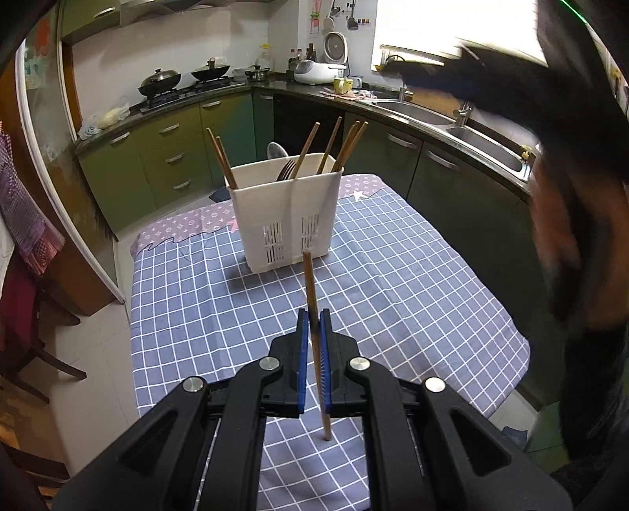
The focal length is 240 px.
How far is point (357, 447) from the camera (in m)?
0.212
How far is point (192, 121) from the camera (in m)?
1.278
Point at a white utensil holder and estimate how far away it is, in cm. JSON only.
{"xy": [285, 219], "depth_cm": 31.3}
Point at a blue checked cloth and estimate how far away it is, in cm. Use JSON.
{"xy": [396, 290], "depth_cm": 36.7}
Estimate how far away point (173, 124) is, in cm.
120.4
